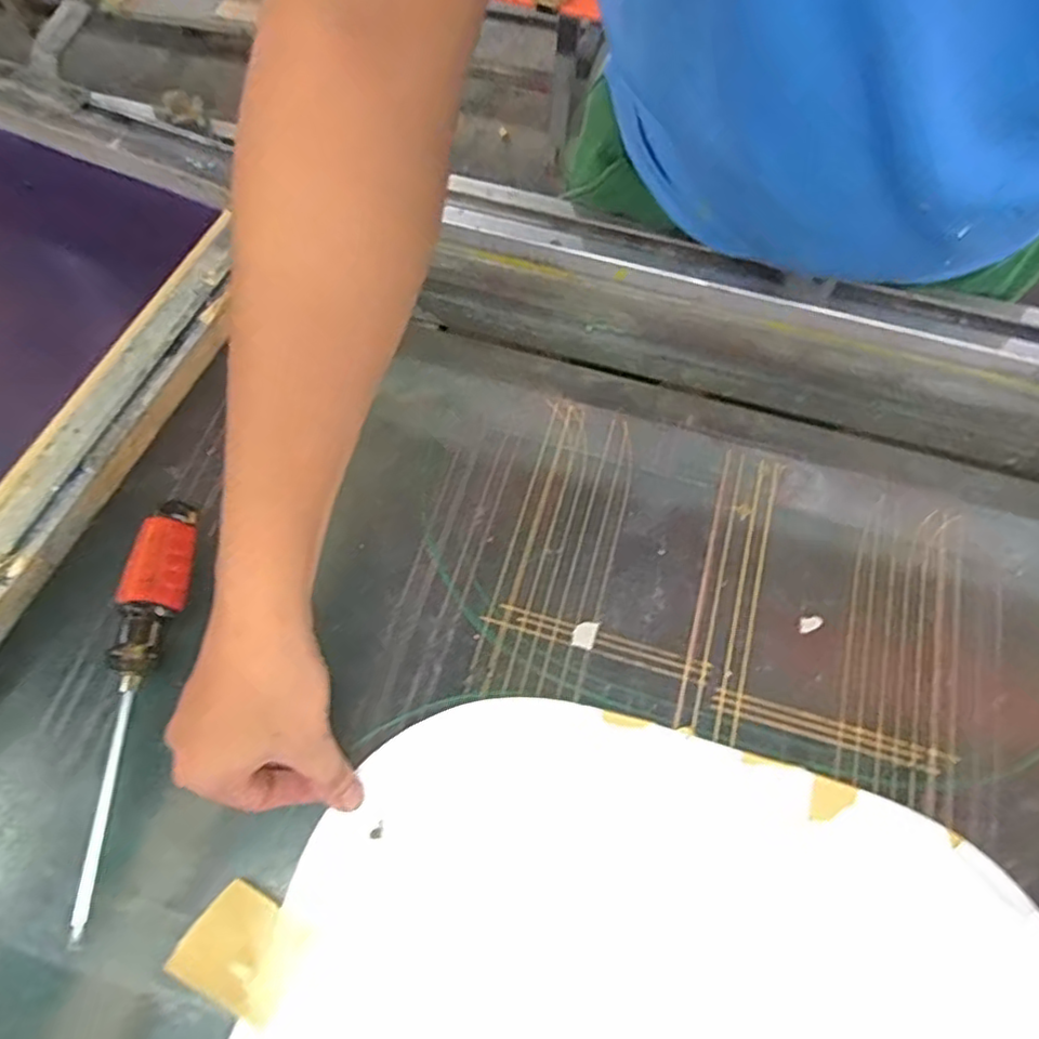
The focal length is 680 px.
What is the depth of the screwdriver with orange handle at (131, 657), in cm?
38.6
